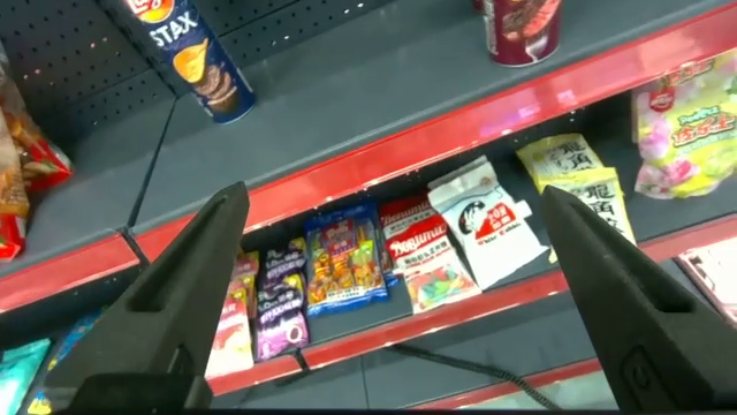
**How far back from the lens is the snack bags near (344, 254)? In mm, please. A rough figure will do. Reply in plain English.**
The distance from the camera to the snack bags near (344, 254) is 776 mm.

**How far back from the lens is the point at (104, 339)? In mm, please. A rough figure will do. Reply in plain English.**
The distance from the camera to the point at (104, 339) is 73 mm.

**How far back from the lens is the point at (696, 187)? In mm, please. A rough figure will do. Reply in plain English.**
The distance from the camera to the point at (696, 187) is 641 mm.

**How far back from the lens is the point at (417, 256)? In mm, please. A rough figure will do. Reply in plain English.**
The distance from the camera to the point at (417, 256) is 716 mm.

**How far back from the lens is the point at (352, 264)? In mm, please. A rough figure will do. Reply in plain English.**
The distance from the camera to the point at (352, 264) is 756 mm.

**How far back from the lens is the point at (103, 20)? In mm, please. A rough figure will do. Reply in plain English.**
The distance from the camera to the point at (103, 20) is 538 mm.

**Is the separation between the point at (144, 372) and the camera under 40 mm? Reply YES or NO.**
NO

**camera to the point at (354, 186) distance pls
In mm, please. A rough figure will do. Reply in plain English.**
The point at (354, 186) appears at a camera distance of 381 mm.

